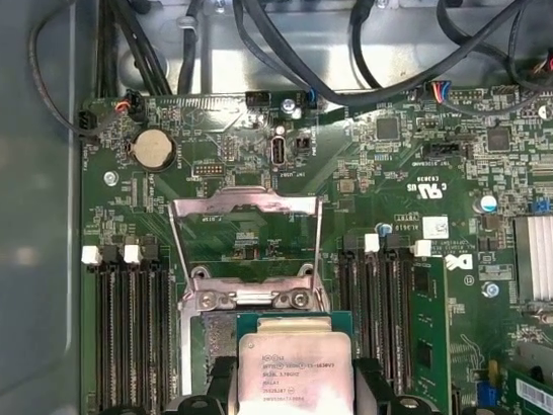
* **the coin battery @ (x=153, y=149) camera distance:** 20.7 cm
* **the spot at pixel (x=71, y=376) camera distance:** 19.6 cm
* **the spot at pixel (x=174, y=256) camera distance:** 20.7 cm
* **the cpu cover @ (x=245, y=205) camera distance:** 21.0 cm
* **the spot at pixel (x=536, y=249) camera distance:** 19.7 cm
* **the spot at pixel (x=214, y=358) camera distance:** 19.9 cm
